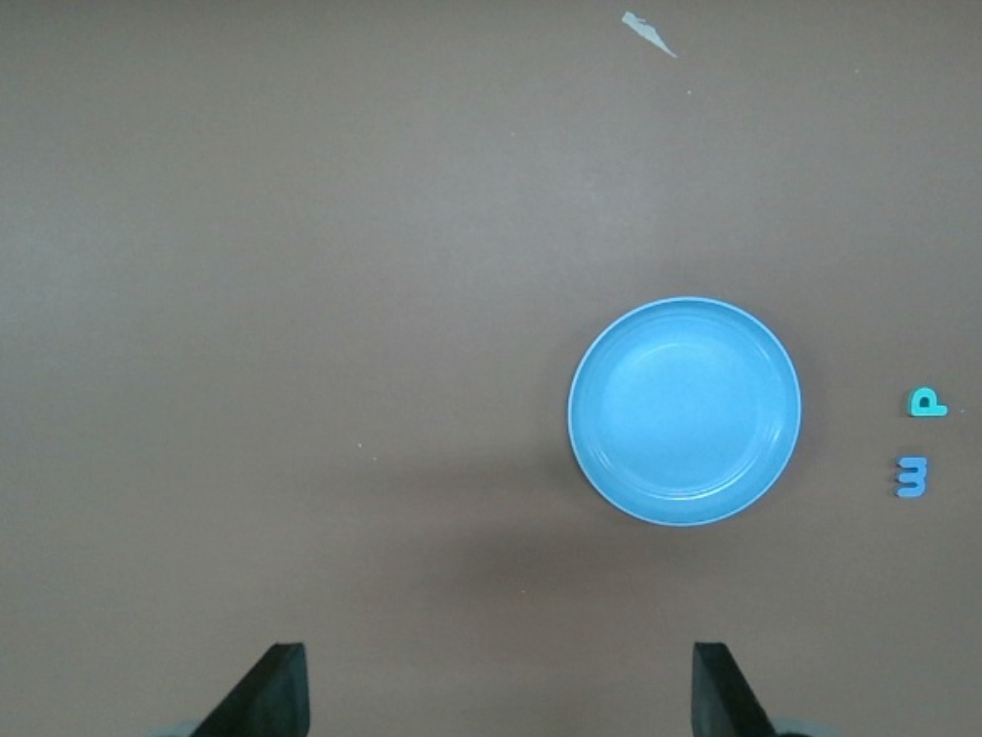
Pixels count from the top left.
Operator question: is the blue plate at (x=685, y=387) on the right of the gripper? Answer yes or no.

yes

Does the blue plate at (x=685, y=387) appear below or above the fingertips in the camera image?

above

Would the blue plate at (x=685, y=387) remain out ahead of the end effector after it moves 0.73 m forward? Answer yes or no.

no

